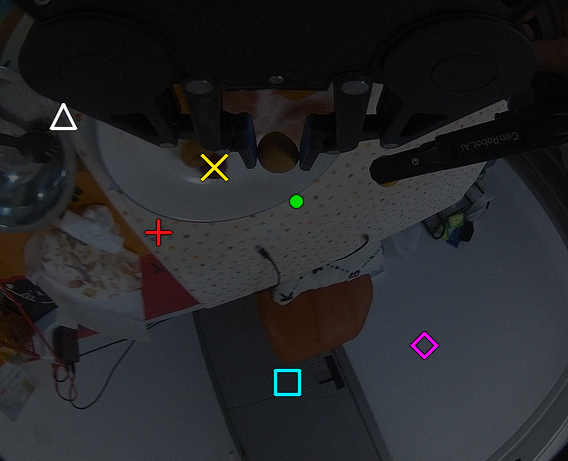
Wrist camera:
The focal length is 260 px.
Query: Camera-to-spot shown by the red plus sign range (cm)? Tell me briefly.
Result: Depth: 29.1 cm.
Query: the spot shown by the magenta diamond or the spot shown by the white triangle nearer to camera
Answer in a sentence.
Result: The spot shown by the white triangle is in front.
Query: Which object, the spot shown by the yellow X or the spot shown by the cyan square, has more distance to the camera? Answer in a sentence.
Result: The spot shown by the cyan square is the farther one.
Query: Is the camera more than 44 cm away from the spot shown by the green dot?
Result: No
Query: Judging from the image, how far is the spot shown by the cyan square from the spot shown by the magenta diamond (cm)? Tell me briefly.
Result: That's roughly 95.1 cm.
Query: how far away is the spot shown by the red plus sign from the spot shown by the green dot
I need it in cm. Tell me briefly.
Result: I get 18.0 cm.
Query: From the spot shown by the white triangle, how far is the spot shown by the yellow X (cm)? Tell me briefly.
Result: approx 13.9 cm
